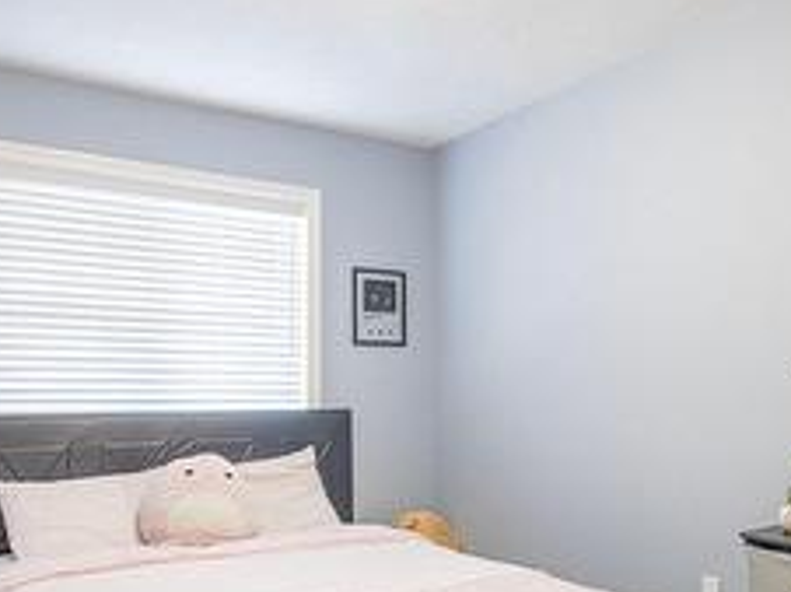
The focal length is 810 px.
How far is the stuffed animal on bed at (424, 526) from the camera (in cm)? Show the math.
Endpoints: (397, 518), (460, 547)
Real size: about 36.0 cm
Size in the image = sqrt((460 - 397)^2 + (547 - 518)^2) = 69 px
Depth = focal length * real size / size in the image = 810 * 36.0 / 69 = 422.6 cm
